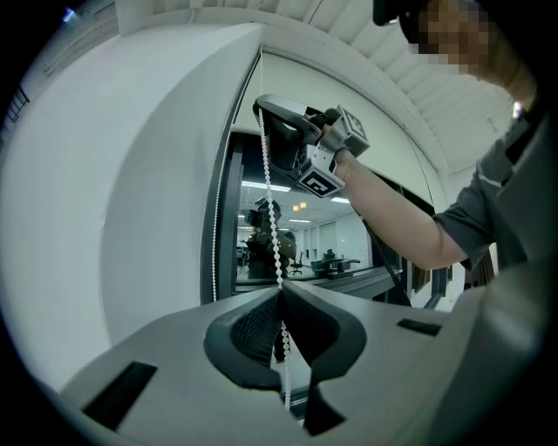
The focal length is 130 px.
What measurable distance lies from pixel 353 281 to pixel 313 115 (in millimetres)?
519

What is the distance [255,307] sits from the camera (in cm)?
6.8

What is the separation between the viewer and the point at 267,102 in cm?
14.6

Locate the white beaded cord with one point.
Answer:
[272,219]

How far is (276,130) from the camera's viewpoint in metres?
0.185

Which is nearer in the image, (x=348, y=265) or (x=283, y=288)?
(x=283, y=288)

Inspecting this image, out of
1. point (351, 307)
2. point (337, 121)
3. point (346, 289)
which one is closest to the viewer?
point (351, 307)

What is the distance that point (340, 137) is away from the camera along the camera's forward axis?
0.151 m

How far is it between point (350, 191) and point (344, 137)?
0.085 meters

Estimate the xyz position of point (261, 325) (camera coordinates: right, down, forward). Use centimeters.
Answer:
(-1.2, 6.7, 7.2)

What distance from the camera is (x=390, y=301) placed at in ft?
1.892

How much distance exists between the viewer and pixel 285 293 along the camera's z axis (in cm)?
9.6

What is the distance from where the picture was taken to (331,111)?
0.519 feet

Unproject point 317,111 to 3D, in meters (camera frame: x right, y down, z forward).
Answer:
(0.057, -0.165, 0.156)

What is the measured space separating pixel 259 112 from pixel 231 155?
22.2cm

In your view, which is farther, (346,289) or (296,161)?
(346,289)

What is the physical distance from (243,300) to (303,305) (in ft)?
0.127

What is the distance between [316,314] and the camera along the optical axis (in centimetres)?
6.5
